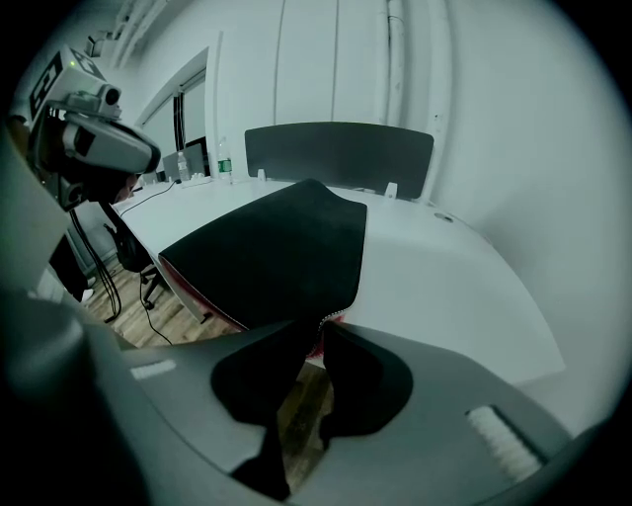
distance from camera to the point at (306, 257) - 18.2 centimeters
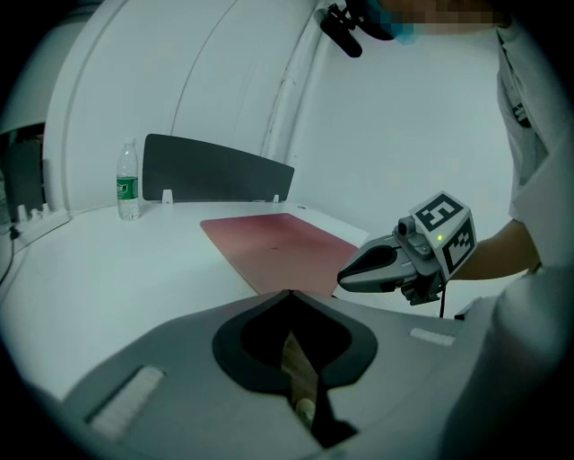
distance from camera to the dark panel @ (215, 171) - 51.6 centimeters
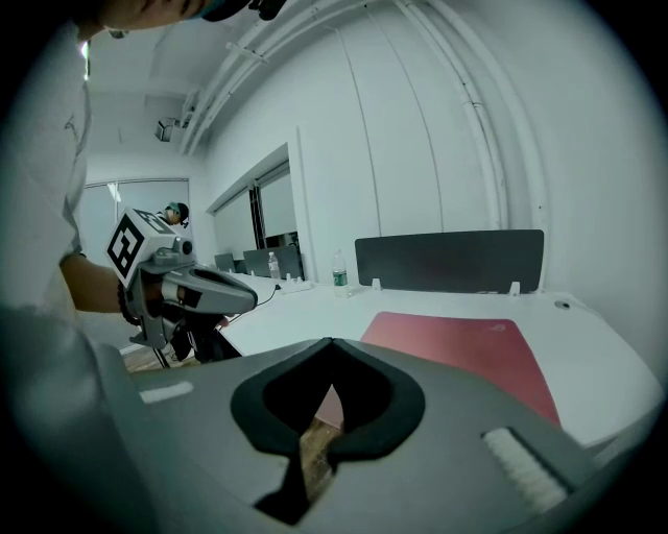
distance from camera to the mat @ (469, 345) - 29.0 centimeters
